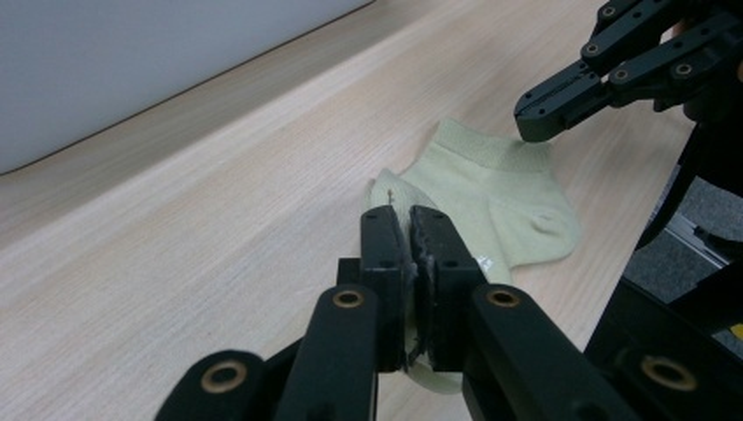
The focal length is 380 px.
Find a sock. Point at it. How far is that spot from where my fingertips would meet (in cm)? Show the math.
Where the fingertips would meet: at (404, 236), depth: about 11.4 cm
Sock: at (479, 176), depth: about 22.5 cm
Ahead = object depth - fingertip depth = 22.5 - 11.4 = 11.1 cm
Right of the fingertips: about 5.4 cm
Down from the fingertips: about -2.8 cm
Straight-line distance = sqrt(ahead^2 + right^2 + down^2) = sqrt(11.1^2 + 5.4^2 + (-2.8)^2) = 12.7 cm
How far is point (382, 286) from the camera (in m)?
0.076
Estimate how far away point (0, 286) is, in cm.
14.5
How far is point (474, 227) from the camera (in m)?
0.206
